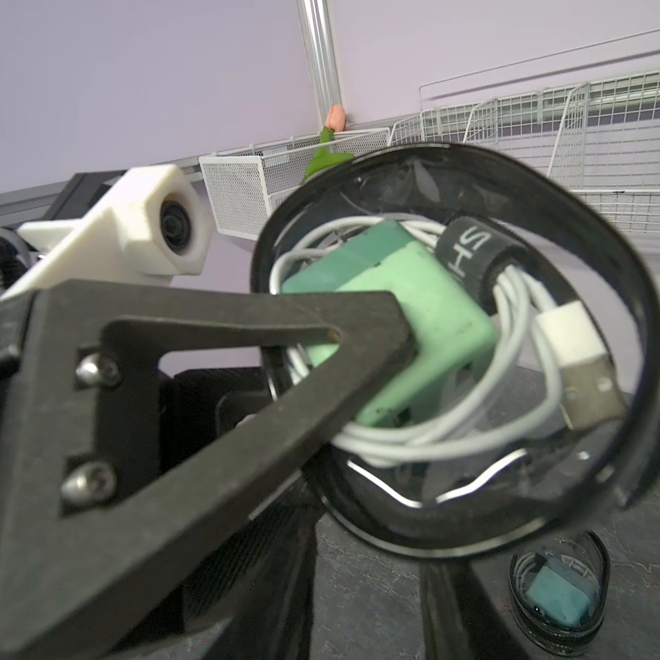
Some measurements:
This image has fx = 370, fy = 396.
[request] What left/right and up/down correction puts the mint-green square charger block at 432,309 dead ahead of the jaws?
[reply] 0.015 meters right; 0.052 meters up
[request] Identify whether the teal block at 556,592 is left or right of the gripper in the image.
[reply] Right
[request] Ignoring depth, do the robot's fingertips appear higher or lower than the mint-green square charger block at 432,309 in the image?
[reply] Lower
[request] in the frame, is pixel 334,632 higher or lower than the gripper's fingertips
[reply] Lower
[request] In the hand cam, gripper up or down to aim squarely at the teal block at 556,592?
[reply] Down
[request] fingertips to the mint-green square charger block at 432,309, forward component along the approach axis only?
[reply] 0.014 meters
